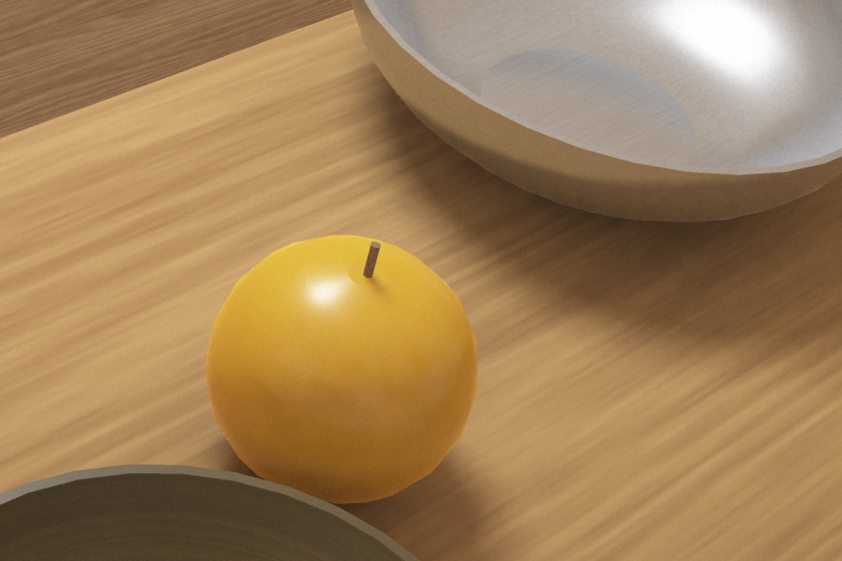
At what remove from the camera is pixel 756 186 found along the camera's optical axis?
24.40 inches

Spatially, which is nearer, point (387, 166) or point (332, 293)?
point (332, 293)

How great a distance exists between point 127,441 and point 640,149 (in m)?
0.238

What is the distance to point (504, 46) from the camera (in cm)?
73.1

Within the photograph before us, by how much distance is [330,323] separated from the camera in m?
0.504

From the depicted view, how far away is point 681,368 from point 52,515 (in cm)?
22.0

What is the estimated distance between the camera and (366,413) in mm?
502

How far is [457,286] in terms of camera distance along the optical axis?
627 mm

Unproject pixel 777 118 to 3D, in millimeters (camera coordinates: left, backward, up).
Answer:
(-128, -718, 58)

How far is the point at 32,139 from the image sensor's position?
2.086ft

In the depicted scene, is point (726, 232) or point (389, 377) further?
point (726, 232)

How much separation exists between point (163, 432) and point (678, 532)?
0.147 metres

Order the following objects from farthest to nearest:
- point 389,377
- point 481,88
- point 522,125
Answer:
1. point 481,88
2. point 522,125
3. point 389,377

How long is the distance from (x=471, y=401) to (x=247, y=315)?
0.209ft

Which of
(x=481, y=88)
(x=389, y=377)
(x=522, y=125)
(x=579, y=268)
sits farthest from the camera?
(x=481, y=88)

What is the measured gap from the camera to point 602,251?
2.157 ft

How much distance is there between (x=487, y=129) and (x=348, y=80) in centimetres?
10.0

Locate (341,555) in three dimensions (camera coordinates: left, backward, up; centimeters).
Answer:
(2.0, -49.6, -6.8)

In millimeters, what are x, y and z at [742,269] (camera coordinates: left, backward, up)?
(-107, -667, 4)

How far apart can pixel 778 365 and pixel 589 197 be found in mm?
81

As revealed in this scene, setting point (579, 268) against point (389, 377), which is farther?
point (579, 268)

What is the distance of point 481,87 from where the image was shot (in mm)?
708

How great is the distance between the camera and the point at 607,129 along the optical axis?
0.706 meters
